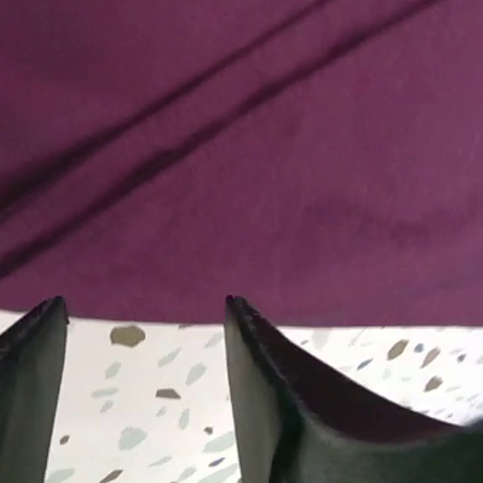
**what is distance of the cloth at (144, 93) to the camera
Answer in mm.**
Roughly 192 mm.

